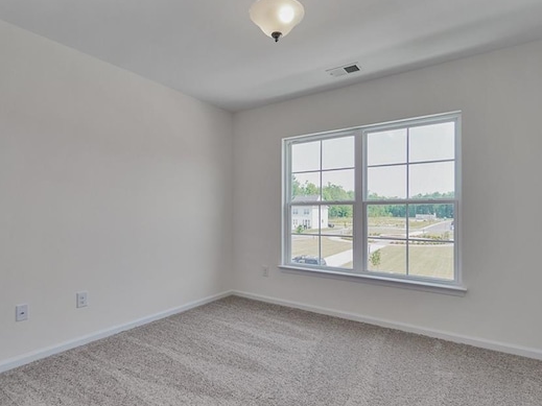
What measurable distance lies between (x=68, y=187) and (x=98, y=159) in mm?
360

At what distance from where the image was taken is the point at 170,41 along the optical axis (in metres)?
2.44

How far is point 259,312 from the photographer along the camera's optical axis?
3433mm

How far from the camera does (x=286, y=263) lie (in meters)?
3.78

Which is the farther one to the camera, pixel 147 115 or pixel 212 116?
pixel 212 116

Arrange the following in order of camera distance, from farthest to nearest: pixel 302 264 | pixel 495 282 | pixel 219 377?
1. pixel 302 264
2. pixel 495 282
3. pixel 219 377

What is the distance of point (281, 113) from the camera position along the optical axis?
3809 millimetres

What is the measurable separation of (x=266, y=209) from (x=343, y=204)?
0.96m

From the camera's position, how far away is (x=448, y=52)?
2637 millimetres

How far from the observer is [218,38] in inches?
94.3

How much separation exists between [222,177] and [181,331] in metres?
1.94

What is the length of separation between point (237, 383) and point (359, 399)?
0.78 meters

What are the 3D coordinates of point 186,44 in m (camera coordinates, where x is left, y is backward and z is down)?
(0.67, -2.49, -1.25)

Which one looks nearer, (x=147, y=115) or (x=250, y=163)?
(x=147, y=115)

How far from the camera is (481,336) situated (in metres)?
2.60

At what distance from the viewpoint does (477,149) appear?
2.66m

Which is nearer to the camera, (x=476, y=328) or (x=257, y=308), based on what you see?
(x=476, y=328)

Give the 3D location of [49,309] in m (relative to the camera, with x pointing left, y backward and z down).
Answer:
(1.74, -2.40, 0.84)

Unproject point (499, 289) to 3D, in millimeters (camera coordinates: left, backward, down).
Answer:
(-1853, -2546, 706)

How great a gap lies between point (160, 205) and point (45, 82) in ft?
4.62

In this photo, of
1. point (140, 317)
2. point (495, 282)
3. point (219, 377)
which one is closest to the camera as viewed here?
point (219, 377)

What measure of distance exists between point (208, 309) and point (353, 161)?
91.3 inches

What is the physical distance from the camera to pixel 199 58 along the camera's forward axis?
2.72 m
